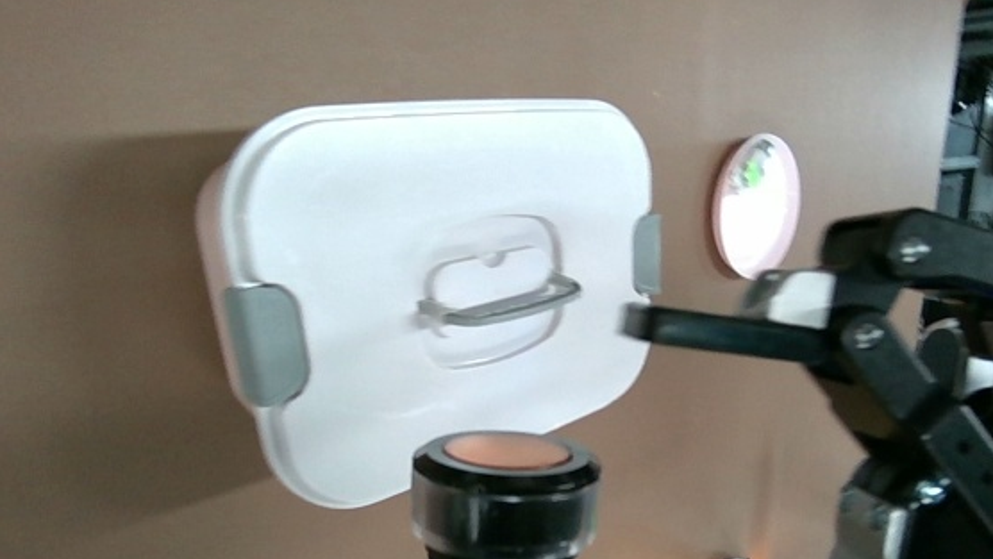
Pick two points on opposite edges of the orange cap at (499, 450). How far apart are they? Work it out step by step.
Physical size ≈ 2.5 cm
Endpoints: (445, 450), (568, 450)
Size in the image = 568 - 445 = 123 px
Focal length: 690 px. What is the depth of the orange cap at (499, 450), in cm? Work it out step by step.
Distance from the camera = focal length · physical size / size in the image = 690 · 2.5 / 123 = 14.0 cm
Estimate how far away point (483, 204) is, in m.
0.442
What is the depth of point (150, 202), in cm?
45.1
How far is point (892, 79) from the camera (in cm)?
109.5
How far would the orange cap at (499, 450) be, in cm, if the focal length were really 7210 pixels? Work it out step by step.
Distance from the camera = focal length · physical size / size in the image = 7210 · 2.5 / 123 = 146.5 cm
